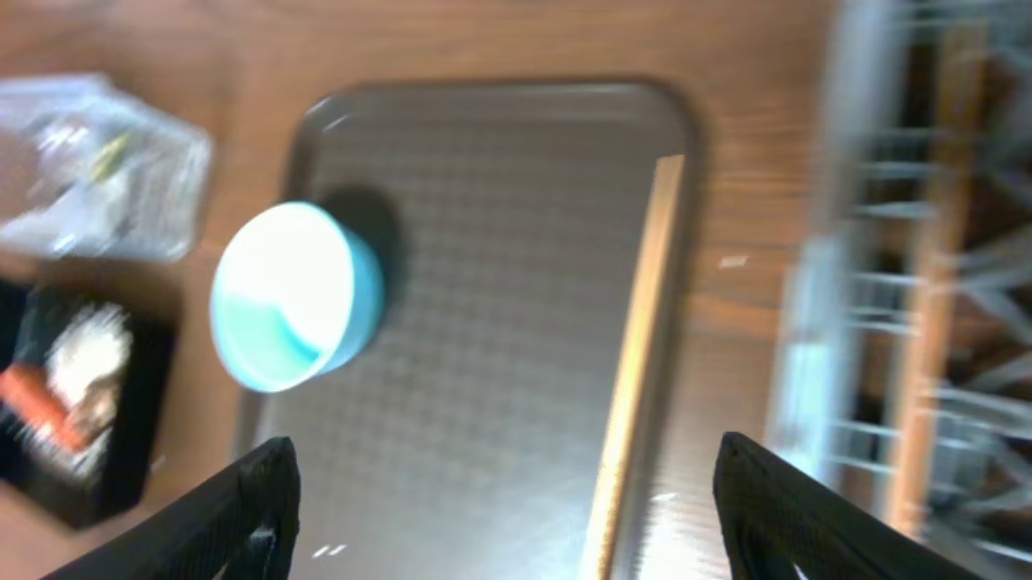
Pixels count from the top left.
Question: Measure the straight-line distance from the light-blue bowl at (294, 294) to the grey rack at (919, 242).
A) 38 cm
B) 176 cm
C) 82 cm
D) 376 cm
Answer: A) 38 cm

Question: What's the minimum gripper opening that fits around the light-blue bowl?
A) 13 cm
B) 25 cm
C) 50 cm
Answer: A) 13 cm

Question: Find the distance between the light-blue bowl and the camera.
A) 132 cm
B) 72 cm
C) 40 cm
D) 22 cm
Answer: C) 40 cm

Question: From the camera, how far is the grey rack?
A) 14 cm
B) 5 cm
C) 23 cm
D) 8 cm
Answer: C) 23 cm

